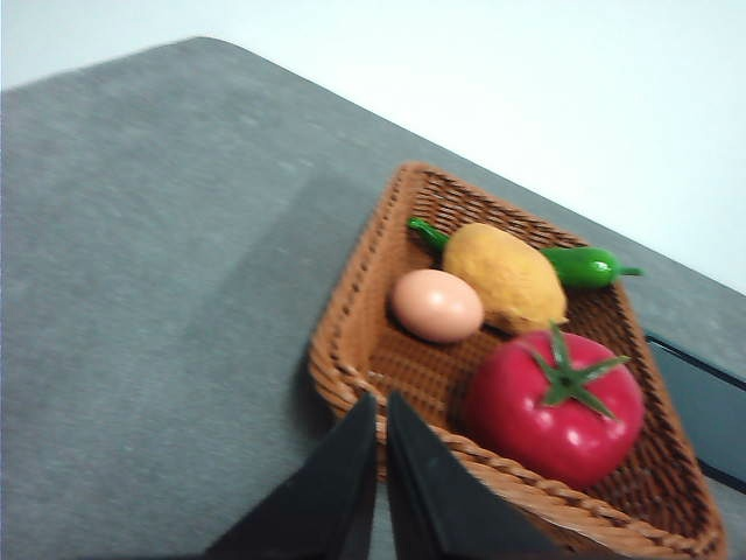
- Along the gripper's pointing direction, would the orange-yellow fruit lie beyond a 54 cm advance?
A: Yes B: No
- B: No
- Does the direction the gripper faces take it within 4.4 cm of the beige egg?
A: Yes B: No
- B: No
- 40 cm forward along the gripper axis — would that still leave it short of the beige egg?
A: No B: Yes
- A: No
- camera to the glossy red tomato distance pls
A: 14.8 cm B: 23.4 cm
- B: 23.4 cm
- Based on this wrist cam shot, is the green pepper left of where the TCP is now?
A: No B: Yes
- A: No
